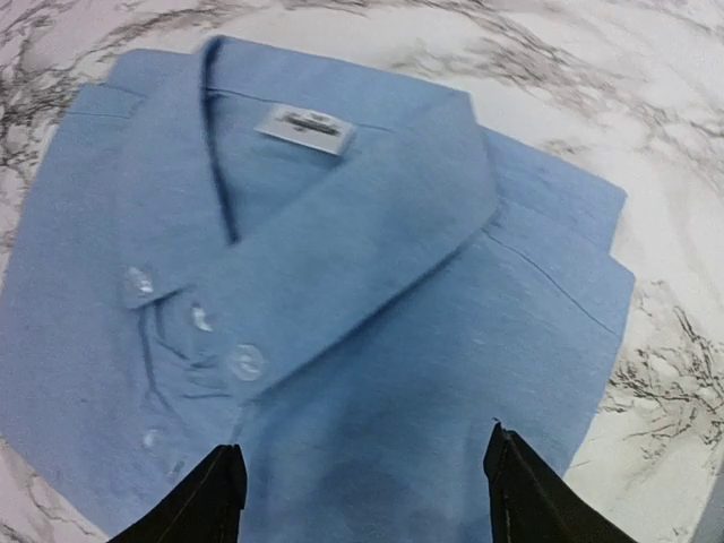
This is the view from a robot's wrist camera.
In this image, the depth of the spot at pixel [525, 63] is roughly 165 millimetres.
Measured from the camera, the spot at pixel [575, 416] is 120 millimetres away.
The estimated depth of the spot at pixel [465, 208] from the camera is 129 millimetres.
In this photo, of the spot at pixel [333, 50] and the spot at pixel [648, 390], the more distant one is the spot at pixel [333, 50].
